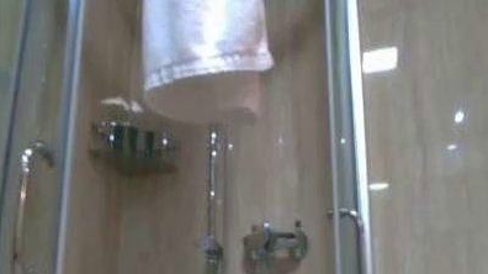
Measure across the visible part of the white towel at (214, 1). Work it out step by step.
Physical span ≈ 15.8 cm
Opposite edges: (143, 1), (263, 1)
Apparent span = 263 − 143 = 120 px
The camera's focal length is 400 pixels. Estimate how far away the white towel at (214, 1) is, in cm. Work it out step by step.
Depth = focal length × physical span ÷ apparent span = 400 × 15.8 ÷ 120 = 52.7 cm
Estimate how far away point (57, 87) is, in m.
0.610
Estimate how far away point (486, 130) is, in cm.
117.2
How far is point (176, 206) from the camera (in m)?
1.433
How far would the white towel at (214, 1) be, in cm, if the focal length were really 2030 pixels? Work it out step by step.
Depth = focal length × physical span ÷ apparent span = 2030 × 15.8 ÷ 120 = 267.3 cm
